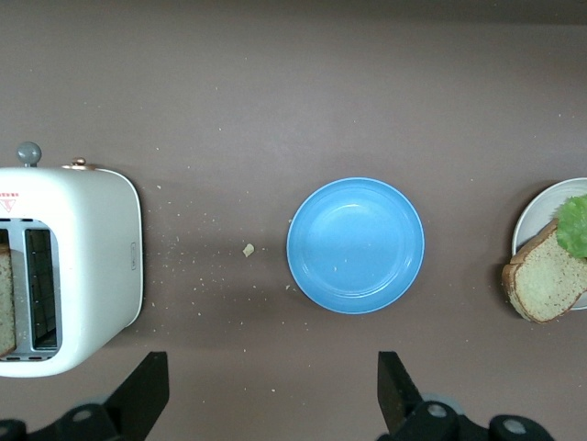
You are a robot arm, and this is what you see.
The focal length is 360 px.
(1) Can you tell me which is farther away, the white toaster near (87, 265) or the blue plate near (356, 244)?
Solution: The blue plate
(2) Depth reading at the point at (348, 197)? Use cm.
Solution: 51.3 centimeters
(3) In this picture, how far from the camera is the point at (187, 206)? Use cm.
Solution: 51.7 centimeters
